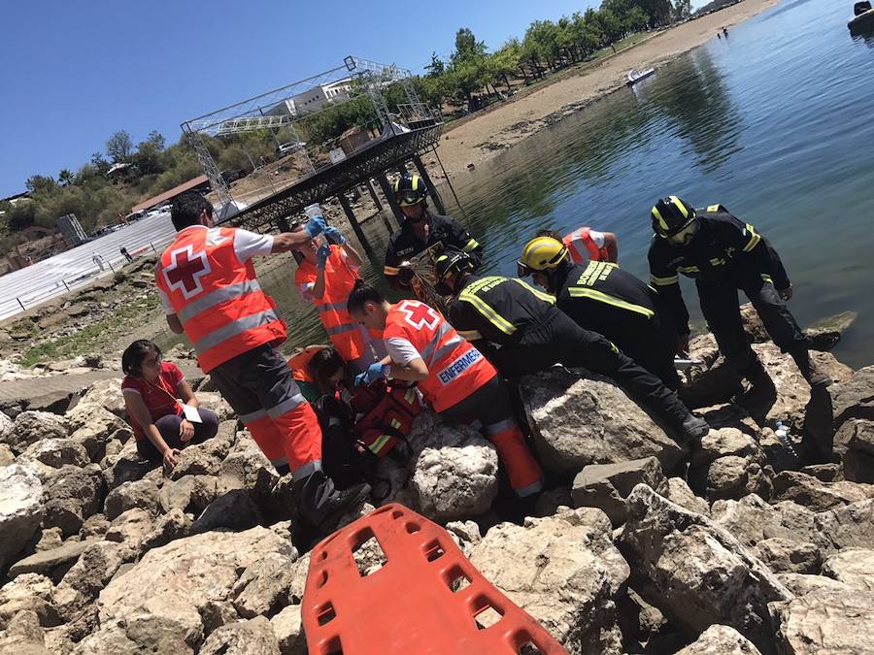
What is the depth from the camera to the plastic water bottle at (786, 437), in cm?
514.8
